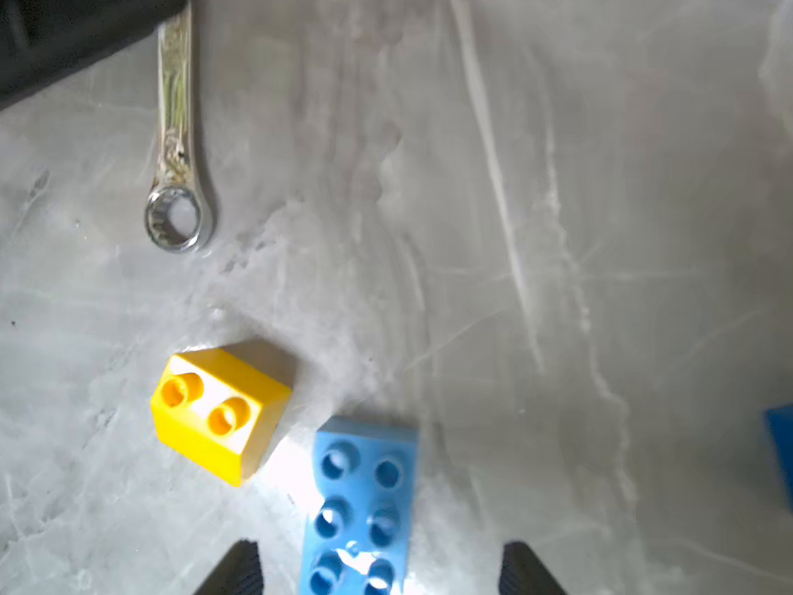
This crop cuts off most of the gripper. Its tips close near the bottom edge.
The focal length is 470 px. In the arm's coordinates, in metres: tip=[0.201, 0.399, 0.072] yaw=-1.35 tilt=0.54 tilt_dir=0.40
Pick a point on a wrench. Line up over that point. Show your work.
Wrench: at (180, 129)
Going straight down, the gripper lands at: (398, 495)
Error right in the image ~ -0.077 m
Error up in the image ~ 0.112 m
Image right, in the arm's axes = (cos(yaw), sin(yaw)) = (cos(-1.35), sin(-1.35)) = (0.219, -0.976)
Image up, in the arm's axes = (-sin(yaw), cos(yaw)) = (0.976, 0.219)
Move = error right * image right + error up * image up = -0.077 * (0.219, -0.976) + 0.112 * (0.976, 0.219) = (0.092, 0.100) m
Target = tip + move = (0.201, 0.399) + (0.092, 0.100) = (0.293, 0.499) m
Length of the move = sqrt(0.092**2 + 0.100**2) = 0.136 m
Already lined up (within 0.02 m)? 0.136 >= 0.02, so no
